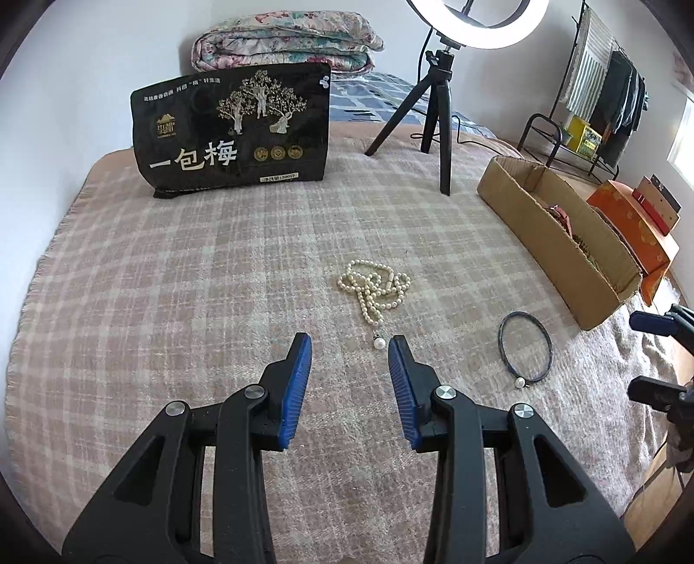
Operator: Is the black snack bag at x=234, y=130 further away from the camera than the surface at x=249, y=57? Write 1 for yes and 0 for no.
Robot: 0
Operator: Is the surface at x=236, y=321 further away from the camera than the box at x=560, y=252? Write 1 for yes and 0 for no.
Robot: 0
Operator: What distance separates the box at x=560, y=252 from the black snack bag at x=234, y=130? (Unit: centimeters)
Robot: 38.7
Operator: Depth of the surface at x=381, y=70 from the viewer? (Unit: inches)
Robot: 49.5
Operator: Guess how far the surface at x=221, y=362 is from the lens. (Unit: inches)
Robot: 6.4
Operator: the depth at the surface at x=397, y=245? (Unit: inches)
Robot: 10.1
